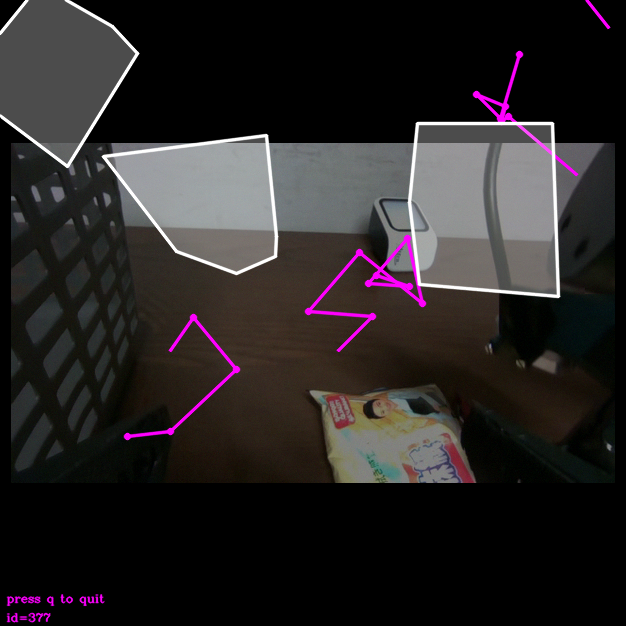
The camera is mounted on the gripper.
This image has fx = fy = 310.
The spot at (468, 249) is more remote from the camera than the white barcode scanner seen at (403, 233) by 14.2 centimeters.
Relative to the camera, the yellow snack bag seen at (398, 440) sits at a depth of 25.0 centimeters.
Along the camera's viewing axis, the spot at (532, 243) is 67.0 centimeters out.
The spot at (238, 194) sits 54.4 centimeters from the camera.
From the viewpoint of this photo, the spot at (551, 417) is 30.7 centimeters away.
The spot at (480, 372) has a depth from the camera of 34.6 centimeters.
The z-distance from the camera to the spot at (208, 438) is 25.4 centimeters.
